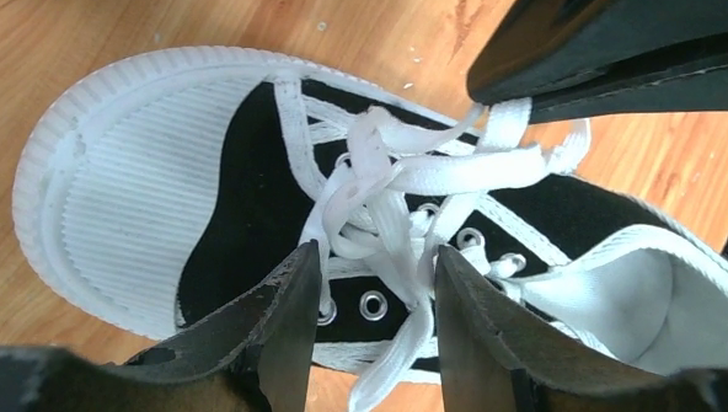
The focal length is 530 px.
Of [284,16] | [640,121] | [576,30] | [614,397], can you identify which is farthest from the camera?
[640,121]

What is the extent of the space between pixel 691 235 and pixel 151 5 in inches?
7.79

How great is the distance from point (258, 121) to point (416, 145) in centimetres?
4.5

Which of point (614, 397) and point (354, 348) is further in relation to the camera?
point (354, 348)

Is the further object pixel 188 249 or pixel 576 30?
pixel 188 249

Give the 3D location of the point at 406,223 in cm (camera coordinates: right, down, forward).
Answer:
(1.1, 0.4, 13.9)

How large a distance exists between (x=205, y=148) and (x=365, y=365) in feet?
0.25

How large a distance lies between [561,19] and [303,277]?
76 mm

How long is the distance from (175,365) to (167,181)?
83mm

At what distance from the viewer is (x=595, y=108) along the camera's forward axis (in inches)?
4.44

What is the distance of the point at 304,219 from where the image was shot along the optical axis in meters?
0.15

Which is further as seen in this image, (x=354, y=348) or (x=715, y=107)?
(x=354, y=348)

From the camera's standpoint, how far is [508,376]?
0.07m

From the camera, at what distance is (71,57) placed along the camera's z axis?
0.544 feet

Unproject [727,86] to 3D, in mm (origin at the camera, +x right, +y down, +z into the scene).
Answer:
(61, -20, 86)

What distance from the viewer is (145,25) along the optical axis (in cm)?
17.2

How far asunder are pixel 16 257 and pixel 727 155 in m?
0.33

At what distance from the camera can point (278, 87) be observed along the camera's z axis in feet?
0.50

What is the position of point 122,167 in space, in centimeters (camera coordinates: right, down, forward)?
(-6.2, -1.0, 13.9)

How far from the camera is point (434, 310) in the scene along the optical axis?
148mm

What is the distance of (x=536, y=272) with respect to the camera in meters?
0.17

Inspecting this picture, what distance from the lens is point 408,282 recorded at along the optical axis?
147 millimetres

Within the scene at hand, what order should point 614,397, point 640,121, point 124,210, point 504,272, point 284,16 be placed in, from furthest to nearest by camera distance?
point 640,121 → point 284,16 → point 504,272 → point 124,210 → point 614,397
